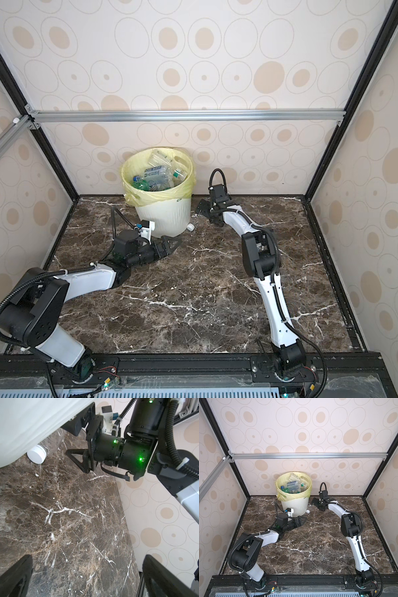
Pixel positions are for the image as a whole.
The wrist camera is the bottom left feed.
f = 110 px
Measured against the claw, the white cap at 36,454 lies left.
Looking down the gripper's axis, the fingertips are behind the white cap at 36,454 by 0.162 m.
